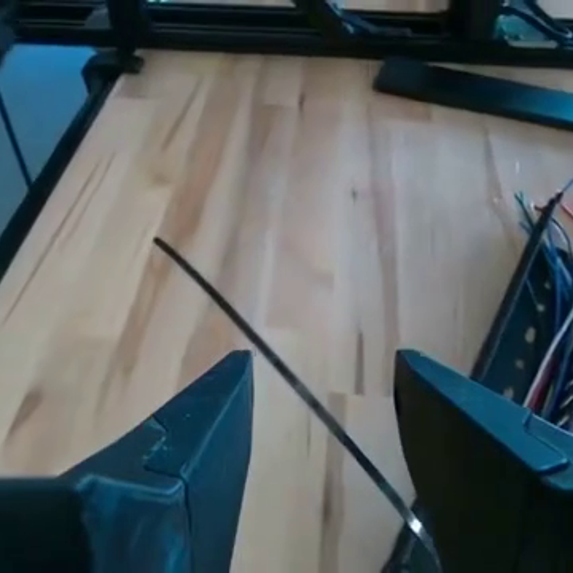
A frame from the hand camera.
> How far ahead of the fingertips is the ziptie at <290, 378>, measured along the gripper's pointing direction? In inches, please. Roughly is fine. Spell it out.
seven inches
> Determine, in the wrist camera frame, whether the TCP must shift up or down to point straight at the ziptie at <290, 378>.
down
